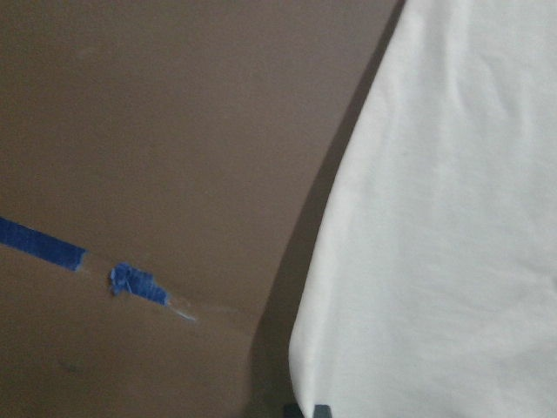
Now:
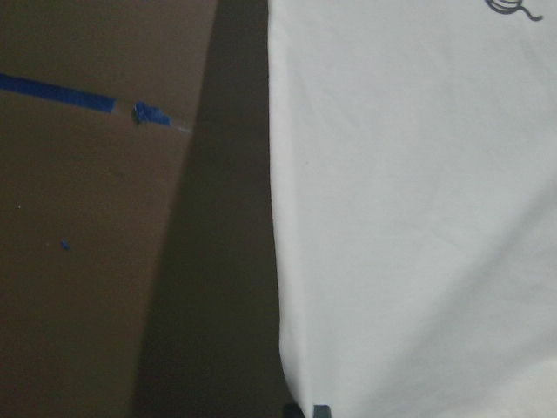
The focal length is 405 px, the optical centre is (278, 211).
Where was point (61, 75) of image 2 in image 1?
[9, 203]
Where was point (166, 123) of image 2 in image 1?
[160, 301]
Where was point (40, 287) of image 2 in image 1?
out of view
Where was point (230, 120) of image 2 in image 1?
[263, 310]
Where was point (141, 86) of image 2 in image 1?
[131, 238]
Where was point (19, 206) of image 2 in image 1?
out of view
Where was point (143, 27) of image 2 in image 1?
[150, 147]
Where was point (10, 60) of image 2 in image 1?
out of view
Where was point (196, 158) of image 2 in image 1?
[197, 364]
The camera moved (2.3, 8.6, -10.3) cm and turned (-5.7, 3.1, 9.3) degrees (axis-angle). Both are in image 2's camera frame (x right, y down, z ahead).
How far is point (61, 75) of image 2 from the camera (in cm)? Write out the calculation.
In image 1: (9, 203)
Lens distortion: small
With the camera's turn undone = (9, 203) rotated by (5.7, -3.1, -9.3) degrees = (-25, 209)
Parallax in y = 209 - 75 = 134 px
Pixels from centre = 209 - 211 = -2 px
Depth = (focal length * move down - pixels from centre * move ahead) / parallax = (405 * 8.6 - (-2) * (-10.3)) / 134 = (3483 - 20.6) / 134 = 3462.4 / 134 = 25.8 cm
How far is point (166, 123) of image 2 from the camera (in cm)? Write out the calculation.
In image 1: (160, 301)
Lens distortion: small
With the camera's turn undone = (160, 301) rotated by (5.7, -3.1, -9.3) degrees = (151, 280)
Parallax in y = 280 - 123 = 157 px
Pixels from centre = 280 - 211 = 69 px
Depth = (focal length * move down - pixels from centre * move ahead) / parallax = (405 * 8.6 - 69 * (-10.3)) / 157 = (3483 - (-710.7)) / 157 = 4193.7 / 157 = 26.7 cm
